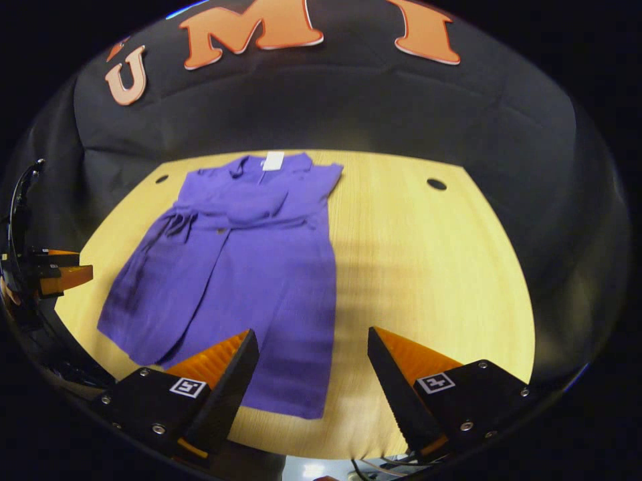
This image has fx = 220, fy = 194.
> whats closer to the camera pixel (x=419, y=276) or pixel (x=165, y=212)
pixel (x=419, y=276)
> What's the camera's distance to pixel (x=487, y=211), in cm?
40.8
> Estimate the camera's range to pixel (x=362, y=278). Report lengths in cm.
30.1
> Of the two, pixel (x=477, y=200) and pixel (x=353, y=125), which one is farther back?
pixel (x=353, y=125)
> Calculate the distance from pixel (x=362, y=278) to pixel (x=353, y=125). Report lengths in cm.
46.5
